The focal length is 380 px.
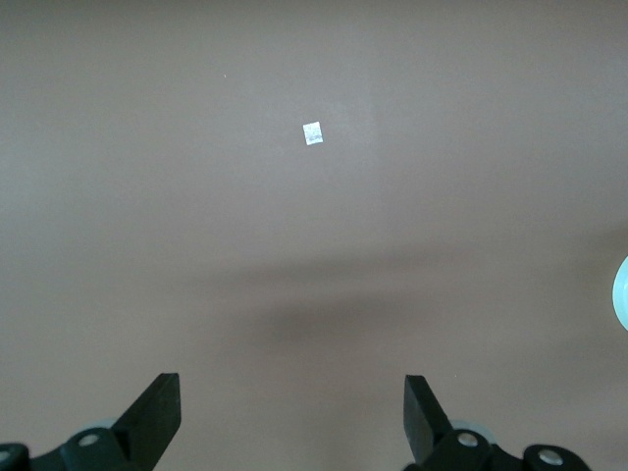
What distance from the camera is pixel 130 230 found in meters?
0.579

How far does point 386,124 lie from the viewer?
21.72 inches

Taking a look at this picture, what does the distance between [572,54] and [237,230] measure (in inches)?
21.42

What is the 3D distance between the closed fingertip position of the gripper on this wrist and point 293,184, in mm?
427

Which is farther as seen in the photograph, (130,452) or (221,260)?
(221,260)

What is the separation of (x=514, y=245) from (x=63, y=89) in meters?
0.709

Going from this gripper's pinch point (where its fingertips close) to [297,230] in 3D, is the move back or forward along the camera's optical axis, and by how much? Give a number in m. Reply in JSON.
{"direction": "forward", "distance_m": 0.411}

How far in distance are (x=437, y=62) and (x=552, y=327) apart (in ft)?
1.451

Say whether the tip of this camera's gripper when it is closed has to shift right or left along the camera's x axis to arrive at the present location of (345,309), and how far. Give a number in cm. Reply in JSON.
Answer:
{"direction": "right", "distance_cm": 5.5}

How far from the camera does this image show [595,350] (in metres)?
0.598

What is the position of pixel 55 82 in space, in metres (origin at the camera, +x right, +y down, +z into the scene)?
(-0.381, -0.229, 0.549)

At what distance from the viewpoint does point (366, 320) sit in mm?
595

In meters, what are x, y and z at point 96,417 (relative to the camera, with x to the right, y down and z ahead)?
(-0.366, 0.295, 0.626)

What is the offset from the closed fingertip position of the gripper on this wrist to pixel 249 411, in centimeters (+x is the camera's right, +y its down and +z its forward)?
(-10.0, 22.0, 45.6)

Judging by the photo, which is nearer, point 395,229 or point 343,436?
point 395,229

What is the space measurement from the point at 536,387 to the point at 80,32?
2.874 ft

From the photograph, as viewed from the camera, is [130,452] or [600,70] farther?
[600,70]

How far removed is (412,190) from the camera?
1.854 ft

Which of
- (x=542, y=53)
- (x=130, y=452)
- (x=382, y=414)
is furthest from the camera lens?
(x=382, y=414)

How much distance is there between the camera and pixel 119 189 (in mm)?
571

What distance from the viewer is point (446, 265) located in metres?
0.581

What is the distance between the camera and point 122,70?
0.546m

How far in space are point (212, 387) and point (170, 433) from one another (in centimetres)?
51.4

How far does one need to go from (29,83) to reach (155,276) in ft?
1.089

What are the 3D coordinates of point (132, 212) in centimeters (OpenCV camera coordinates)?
(-28.0, -4.1, 57.5)

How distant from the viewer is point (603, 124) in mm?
548

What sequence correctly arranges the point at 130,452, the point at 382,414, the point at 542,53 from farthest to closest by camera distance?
the point at 382,414, the point at 542,53, the point at 130,452
